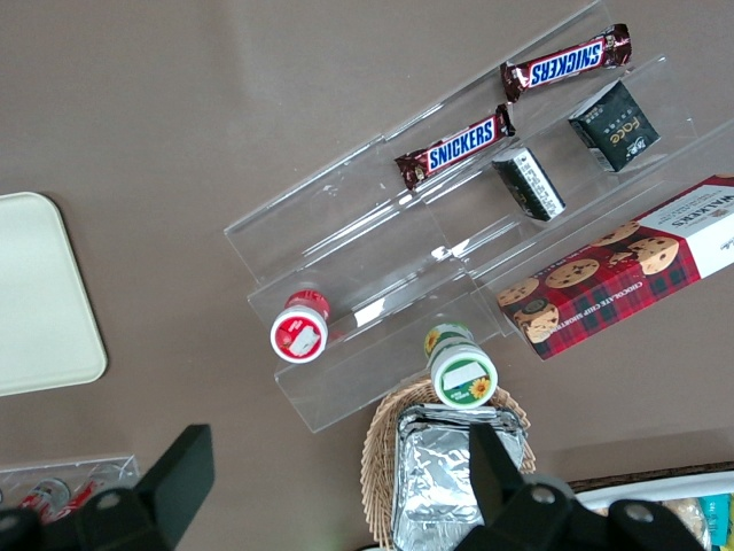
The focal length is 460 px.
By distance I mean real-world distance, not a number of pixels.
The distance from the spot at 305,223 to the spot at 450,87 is 9.2 inches.
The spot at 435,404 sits 22.2 inches from the camera.
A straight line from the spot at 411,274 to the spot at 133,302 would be 14.0 inches long.
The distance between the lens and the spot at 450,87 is 20.9 inches.
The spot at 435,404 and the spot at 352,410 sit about 4.8 inches from each other.
